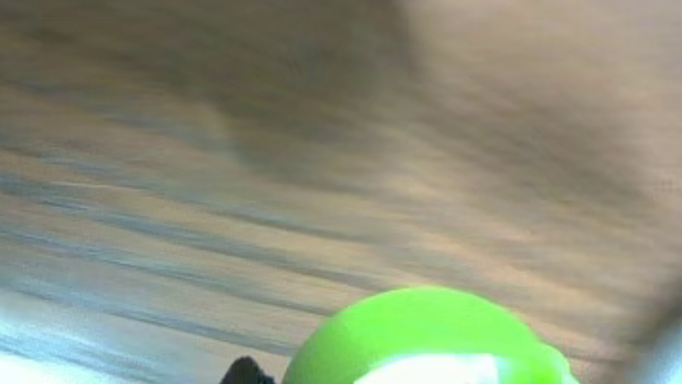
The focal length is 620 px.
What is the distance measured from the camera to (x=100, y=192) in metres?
0.126

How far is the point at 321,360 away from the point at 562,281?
135 mm

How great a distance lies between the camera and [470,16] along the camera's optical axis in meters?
0.160

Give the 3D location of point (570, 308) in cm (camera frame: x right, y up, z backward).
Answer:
(7.2, -3.7, -20.3)

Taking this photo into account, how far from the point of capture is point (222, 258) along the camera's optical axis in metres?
0.142

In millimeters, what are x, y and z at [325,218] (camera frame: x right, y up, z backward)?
(-4, -6, -153)

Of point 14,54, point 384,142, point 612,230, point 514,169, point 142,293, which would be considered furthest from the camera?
point 612,230

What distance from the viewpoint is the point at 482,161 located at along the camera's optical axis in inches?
6.79

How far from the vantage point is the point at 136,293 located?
134 millimetres

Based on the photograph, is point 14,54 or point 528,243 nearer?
point 14,54

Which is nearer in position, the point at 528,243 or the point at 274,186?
the point at 274,186

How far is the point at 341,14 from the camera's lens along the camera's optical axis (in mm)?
143

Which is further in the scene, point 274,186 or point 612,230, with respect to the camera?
point 612,230

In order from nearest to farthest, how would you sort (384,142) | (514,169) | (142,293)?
(142,293) < (384,142) < (514,169)

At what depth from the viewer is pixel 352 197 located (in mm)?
155

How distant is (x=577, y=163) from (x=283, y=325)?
0.330 feet

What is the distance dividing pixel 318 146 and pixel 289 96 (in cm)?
1.4

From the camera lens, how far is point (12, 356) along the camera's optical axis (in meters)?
0.125

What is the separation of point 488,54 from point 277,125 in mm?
61

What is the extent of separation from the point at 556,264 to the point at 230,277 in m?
0.105

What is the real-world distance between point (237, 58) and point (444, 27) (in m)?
0.055

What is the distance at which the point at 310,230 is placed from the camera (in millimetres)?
152

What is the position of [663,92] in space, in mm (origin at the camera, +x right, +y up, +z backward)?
(100, 31, -201)
